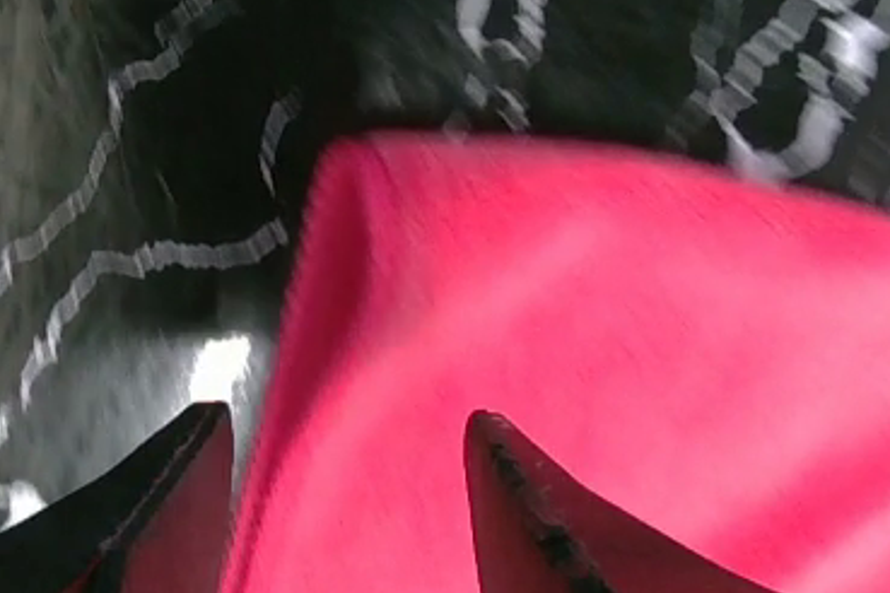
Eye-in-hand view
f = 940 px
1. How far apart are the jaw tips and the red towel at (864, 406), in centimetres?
12.0
